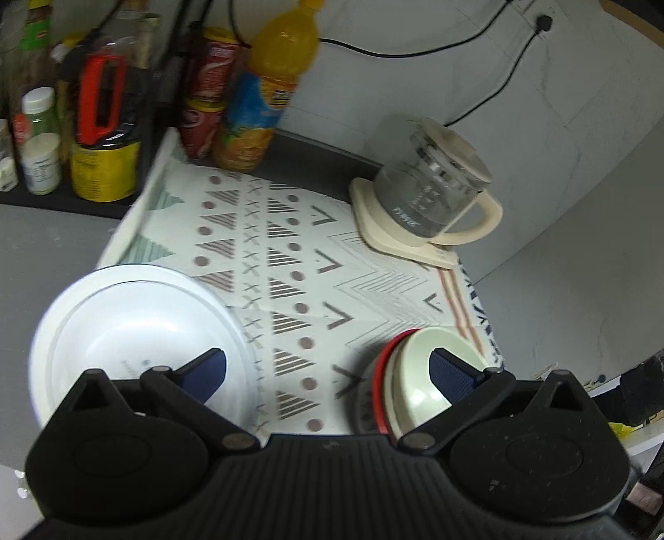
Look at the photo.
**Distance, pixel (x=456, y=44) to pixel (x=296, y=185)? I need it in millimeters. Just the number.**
355

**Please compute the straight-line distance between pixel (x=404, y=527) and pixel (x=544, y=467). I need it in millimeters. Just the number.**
33

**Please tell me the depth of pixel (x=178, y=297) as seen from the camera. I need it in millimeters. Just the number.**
270

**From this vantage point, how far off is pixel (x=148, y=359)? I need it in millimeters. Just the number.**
241

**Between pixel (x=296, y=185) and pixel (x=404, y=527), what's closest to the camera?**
pixel (x=404, y=527)

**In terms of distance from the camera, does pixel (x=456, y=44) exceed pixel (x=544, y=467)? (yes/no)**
yes

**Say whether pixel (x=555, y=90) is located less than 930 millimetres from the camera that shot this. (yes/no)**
yes

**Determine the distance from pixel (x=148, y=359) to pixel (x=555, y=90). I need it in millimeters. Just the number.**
817

